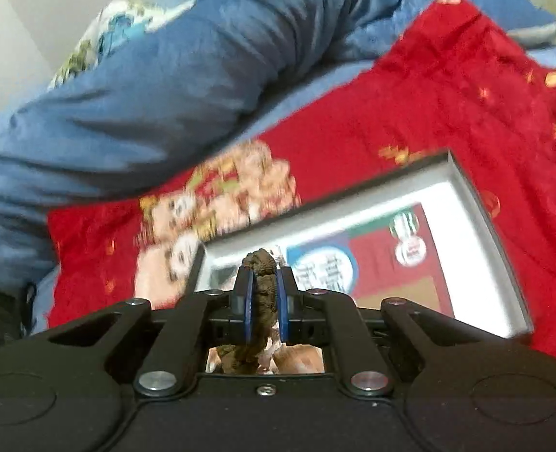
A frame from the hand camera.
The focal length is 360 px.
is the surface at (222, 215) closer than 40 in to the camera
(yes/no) Yes
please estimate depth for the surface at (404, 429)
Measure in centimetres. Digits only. 4.7
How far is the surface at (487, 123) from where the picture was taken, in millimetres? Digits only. 382
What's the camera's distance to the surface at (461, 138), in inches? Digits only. 15.6
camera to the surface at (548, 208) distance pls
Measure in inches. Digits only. 10.5
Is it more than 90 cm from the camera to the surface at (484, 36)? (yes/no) No
